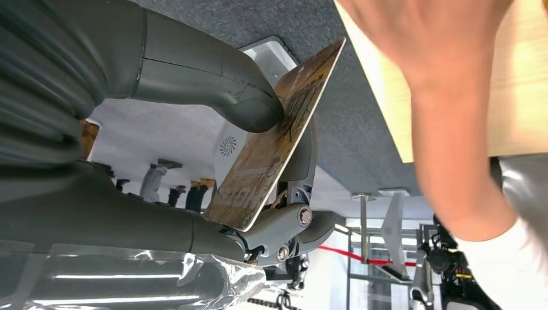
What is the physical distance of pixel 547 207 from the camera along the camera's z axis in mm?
604

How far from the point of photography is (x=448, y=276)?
5.334 feet

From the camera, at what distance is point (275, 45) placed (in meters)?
1.304
